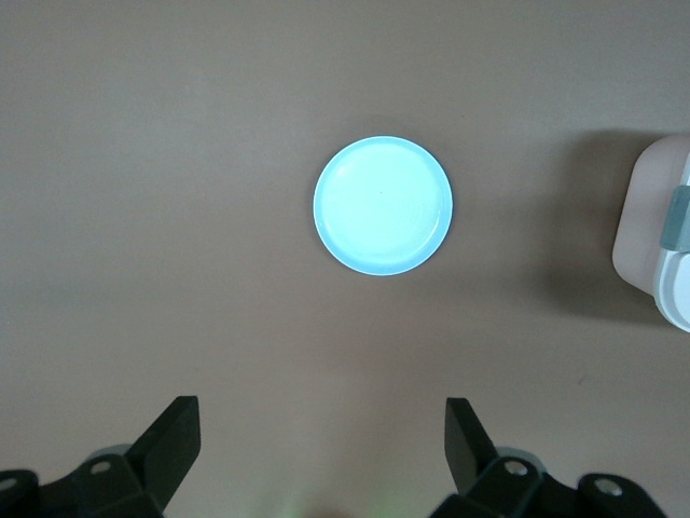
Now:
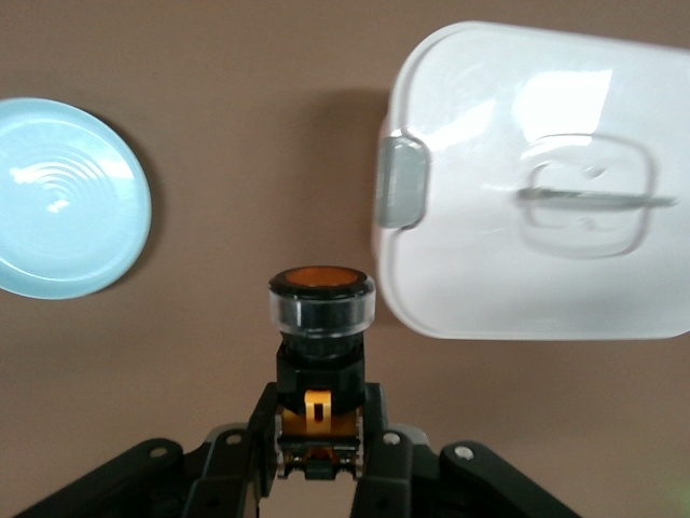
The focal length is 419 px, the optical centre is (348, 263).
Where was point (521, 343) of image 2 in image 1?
out of view
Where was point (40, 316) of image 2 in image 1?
[359, 285]
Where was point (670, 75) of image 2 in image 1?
out of view
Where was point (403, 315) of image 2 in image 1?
[671, 314]
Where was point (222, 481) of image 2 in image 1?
on the gripper
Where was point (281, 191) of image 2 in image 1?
[543, 208]
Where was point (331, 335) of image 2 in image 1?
moved
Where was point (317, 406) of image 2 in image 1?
moved
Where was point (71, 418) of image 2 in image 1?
[367, 358]
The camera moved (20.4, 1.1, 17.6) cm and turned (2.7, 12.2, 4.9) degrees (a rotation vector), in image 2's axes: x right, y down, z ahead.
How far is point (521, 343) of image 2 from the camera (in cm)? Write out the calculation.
In image 1: out of view, so can't triangulate
Estimated depth ~ 51.9 cm
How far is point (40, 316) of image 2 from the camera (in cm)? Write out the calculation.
In image 1: (359, 285)
Lens distortion: small
With the camera's turn undone = (359, 285) rotated by (-2.7, -12.2, -4.9) degrees = (272, 308)
Disparity in x = 272 - 40 = 232 px
Pixels from centre = 272 - 348 = -76 px
Depth = (focal length * move right - pixels from centre * move ahead) / disparity = (419 * 20.4 - (-76) * 17.6) / 232 = (8547.6 - (-1337.6)) / 232 = 9885.2 / 232 = 42.6 cm
